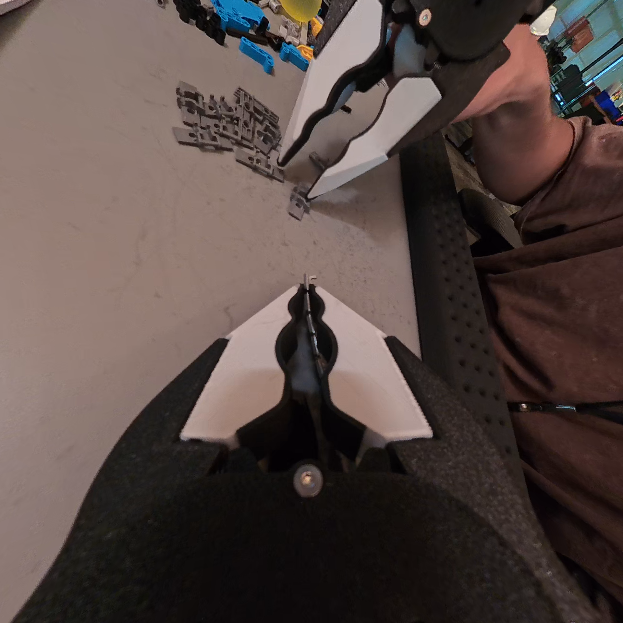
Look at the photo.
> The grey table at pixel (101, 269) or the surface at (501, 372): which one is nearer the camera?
Closer: the grey table at pixel (101, 269)
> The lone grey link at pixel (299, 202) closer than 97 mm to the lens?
Nope.
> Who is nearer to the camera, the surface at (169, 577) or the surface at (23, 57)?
Looks like the surface at (169, 577).
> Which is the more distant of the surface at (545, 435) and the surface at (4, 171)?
The farther one is the surface at (545, 435).
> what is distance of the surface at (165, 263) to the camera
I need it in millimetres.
Its depth is about 140 mm.
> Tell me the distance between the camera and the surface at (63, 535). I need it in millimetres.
91 mm from the camera.
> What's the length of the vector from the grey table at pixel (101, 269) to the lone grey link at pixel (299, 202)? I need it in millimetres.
Just about 143 mm.
